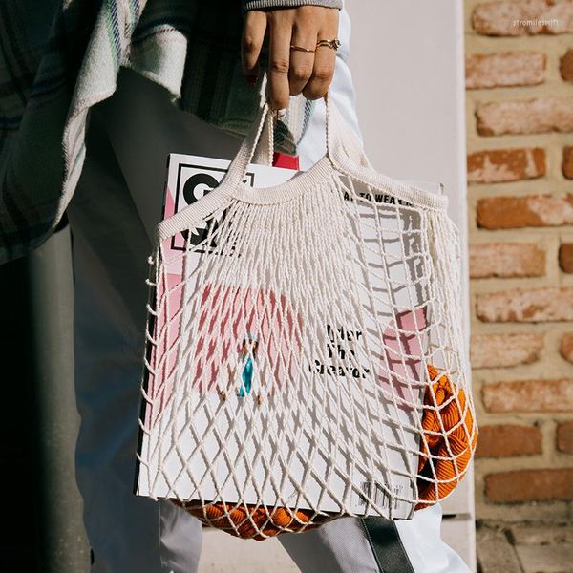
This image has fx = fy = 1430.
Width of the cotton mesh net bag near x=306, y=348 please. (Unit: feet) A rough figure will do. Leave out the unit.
1

